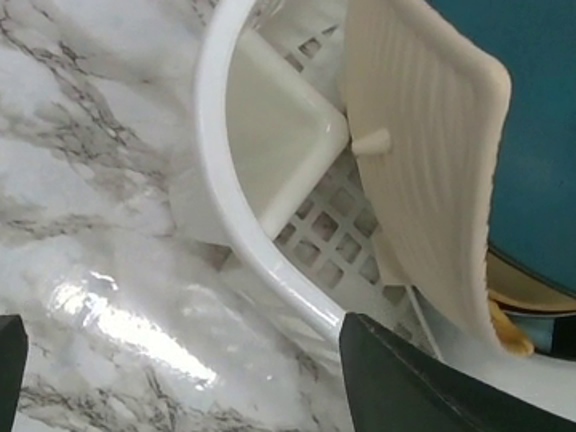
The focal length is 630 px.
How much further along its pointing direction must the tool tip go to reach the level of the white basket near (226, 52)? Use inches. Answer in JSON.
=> {"answer_in": 4.6}
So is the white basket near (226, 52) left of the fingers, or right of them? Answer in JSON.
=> {"answer": "right"}
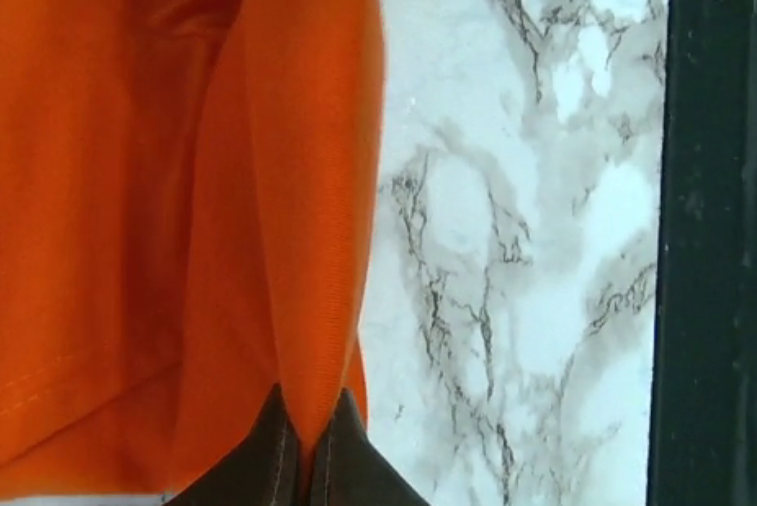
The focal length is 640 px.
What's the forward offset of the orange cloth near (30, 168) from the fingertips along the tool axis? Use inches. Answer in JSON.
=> {"answer_in": 2.6}
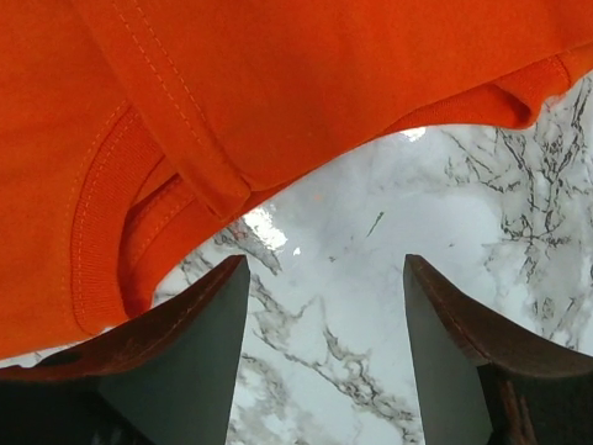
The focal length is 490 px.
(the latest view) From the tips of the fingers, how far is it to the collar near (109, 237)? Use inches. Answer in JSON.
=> {"answer_in": 3.6}
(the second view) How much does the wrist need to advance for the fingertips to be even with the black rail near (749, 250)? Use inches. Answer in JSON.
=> {"answer_in": 4.7}
